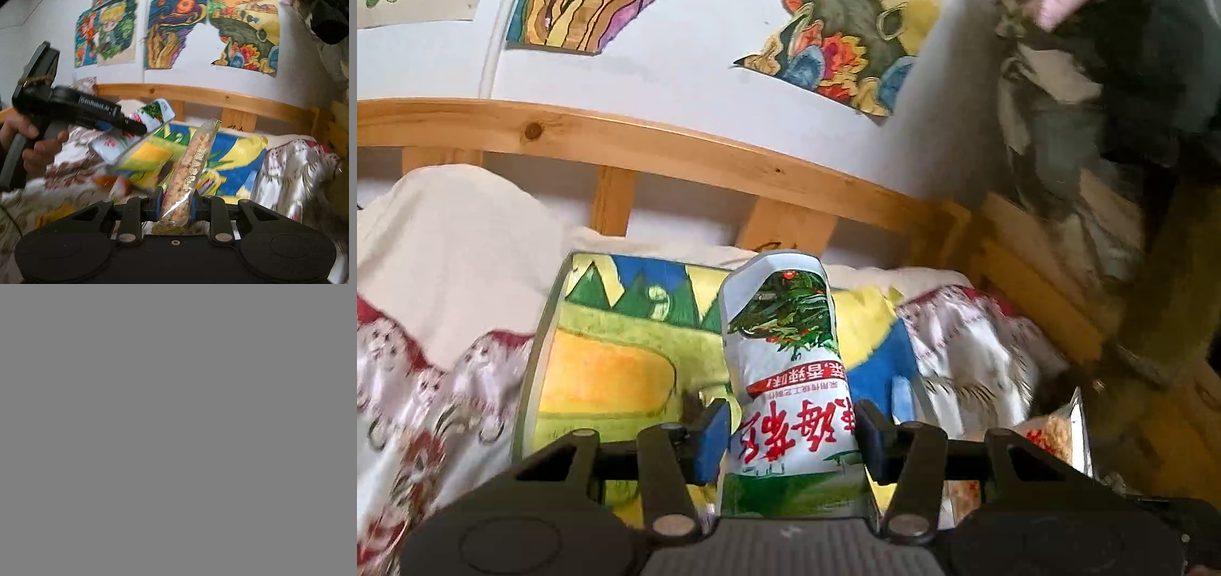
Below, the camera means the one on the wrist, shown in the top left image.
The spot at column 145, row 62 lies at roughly 64.8 cm from the camera.
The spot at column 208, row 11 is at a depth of 46.3 cm.
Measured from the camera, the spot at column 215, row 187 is 33.0 cm away.
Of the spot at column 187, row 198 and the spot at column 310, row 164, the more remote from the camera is the spot at column 310, row 164.
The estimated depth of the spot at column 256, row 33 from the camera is 42.9 cm.
